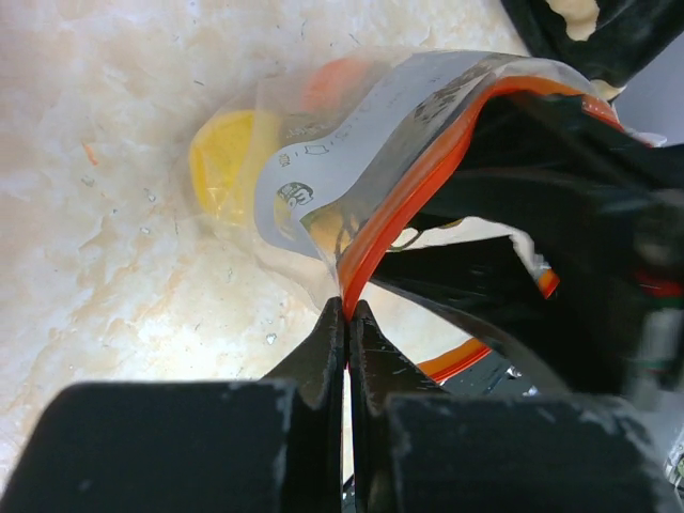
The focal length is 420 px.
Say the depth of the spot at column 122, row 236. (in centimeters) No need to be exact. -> 29cm.
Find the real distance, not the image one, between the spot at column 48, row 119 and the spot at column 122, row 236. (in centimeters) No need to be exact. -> About 8cm apart.
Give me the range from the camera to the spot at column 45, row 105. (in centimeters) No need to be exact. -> The spot at column 45, row 105 sits about 26cm away.
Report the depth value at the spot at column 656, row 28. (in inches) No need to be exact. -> I'd estimate 17in.
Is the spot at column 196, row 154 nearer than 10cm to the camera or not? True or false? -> False.
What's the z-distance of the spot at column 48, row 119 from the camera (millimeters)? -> Close to 262mm.
